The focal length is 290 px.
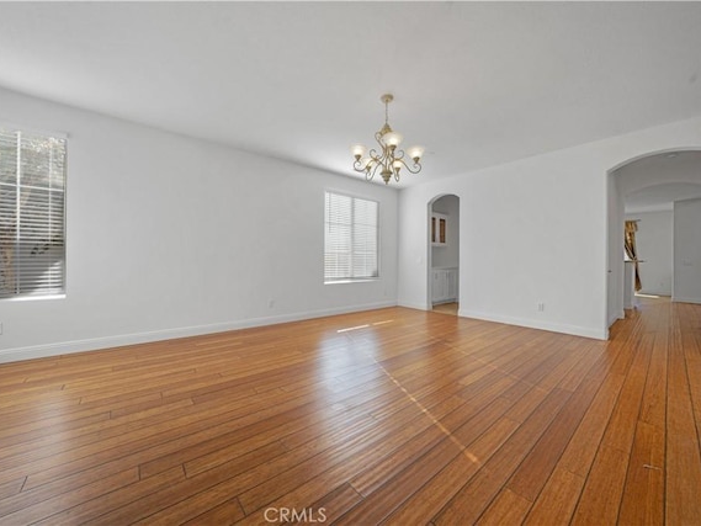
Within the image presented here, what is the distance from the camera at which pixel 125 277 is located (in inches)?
141

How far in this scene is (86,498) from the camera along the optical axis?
4.33 feet

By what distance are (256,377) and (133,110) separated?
3313mm

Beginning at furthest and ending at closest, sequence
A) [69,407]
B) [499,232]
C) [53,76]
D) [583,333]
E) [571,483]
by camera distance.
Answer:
[499,232]
[583,333]
[53,76]
[69,407]
[571,483]

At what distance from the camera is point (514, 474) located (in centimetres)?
151

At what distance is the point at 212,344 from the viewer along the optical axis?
3.72 meters

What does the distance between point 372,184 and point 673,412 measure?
5.36 meters

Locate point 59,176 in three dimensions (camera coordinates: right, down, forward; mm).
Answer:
(-3273, -970, 3221)

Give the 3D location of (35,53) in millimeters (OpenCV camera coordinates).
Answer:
(-2614, -1733, 2369)

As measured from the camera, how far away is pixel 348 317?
18.4 ft

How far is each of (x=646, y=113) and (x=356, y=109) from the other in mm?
3283

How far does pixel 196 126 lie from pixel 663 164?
25.0 ft

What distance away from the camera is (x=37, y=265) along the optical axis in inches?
122

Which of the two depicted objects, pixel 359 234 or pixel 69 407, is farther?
pixel 359 234

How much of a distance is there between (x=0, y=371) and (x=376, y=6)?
4485 millimetres

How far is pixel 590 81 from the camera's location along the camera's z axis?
2744 millimetres

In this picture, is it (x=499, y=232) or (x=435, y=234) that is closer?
(x=499, y=232)

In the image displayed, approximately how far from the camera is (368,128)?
3692 millimetres

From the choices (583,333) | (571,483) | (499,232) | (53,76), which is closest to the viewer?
(571,483)

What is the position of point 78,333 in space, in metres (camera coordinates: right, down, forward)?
(-3.12, 0.80, 3.29)

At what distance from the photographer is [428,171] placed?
18.3 ft

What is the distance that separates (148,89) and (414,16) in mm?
2619

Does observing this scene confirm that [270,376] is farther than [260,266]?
No
